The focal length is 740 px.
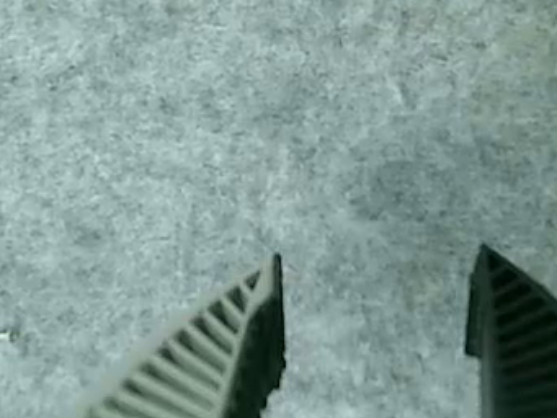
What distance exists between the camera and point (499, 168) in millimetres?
157

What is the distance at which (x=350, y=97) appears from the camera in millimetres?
164

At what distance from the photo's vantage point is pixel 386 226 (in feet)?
0.53

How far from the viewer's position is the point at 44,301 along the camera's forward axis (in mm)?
178

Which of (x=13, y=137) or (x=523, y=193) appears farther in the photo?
(x=13, y=137)

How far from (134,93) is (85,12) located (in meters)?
0.02

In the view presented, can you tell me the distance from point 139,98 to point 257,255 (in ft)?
0.15

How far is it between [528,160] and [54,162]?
10.8 centimetres

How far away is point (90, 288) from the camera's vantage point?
0.576ft

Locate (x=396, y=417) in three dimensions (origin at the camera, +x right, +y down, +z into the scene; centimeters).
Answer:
(2.5, 4.4, 16.0)

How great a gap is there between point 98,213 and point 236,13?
0.06 meters

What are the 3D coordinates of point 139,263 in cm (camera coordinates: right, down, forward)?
(-3.1, 1.2, 17.3)

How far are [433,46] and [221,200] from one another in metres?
0.06

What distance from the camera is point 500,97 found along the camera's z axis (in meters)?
0.16

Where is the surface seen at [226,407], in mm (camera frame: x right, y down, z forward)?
(-6, 24, 92)

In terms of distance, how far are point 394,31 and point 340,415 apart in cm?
8.5

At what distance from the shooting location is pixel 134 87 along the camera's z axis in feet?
0.57

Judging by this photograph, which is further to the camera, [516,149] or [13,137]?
[13,137]

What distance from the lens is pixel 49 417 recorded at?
17.7 centimetres

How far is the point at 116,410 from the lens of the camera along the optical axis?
0.10m
